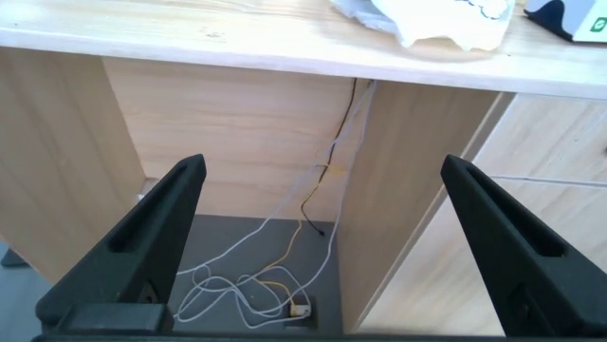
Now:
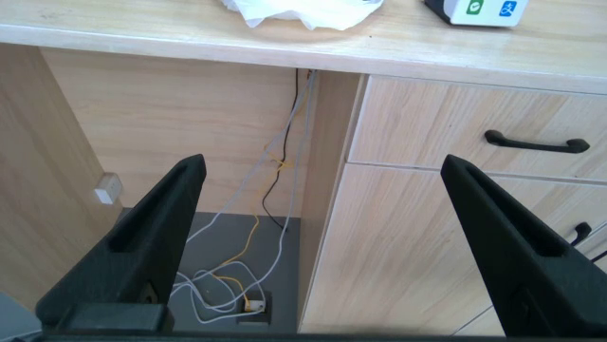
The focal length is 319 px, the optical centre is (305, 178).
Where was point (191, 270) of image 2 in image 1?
[234, 275]
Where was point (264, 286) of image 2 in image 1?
[308, 291]
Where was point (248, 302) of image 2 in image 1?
[294, 307]
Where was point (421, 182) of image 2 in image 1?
[527, 193]
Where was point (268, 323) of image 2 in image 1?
[313, 327]
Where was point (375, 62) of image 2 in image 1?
[526, 81]
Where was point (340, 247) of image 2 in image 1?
[426, 254]
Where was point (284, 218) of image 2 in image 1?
[320, 223]
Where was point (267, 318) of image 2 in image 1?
[313, 323]
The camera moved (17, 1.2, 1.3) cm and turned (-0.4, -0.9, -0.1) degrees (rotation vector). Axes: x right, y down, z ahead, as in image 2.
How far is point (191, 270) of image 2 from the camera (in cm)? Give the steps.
Match in image 1: (234, 275)
Lens distortion: small
Corrected for the turn = (234, 275) rotated by (0.4, 0.9, 0.1) degrees = (239, 272)
Parallax in x = 239 - 191 = 48 px
Pixels from centre = 239 - 305 = -66 px
Depth = (focal length · move right - pixels from centre · move ahead) / parallax = (319 · 17 - (-66) · 1.3) / 48 = (5423 - (-85.8)) / 48 = 5508.8 / 48 = 114.8 cm
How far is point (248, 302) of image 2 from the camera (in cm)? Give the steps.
Match in image 1: (294, 307)
Lens distortion: small
Corrected for the turn = (294, 307) rotated by (0.4, 0.9, 0.1) degrees = (299, 304)
Parallax in x = 299 - 248 = 51 px
Pixels from centre = 299 - 305 = -6 px
Depth = (focal length · move right - pixels from centre · move ahead) / parallax = (319 · 17 - (-6) · 1.3) / 51 = (5423 - (-7.8)) / 51 = 5430.8 / 51 = 106.5 cm
